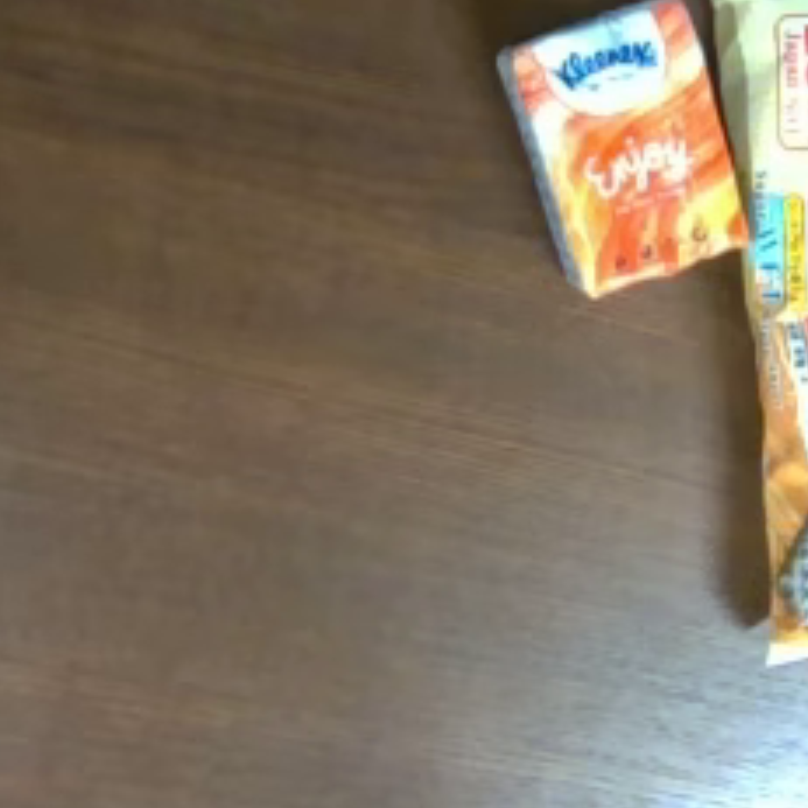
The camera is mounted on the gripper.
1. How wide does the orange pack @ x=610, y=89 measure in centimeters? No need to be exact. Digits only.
5
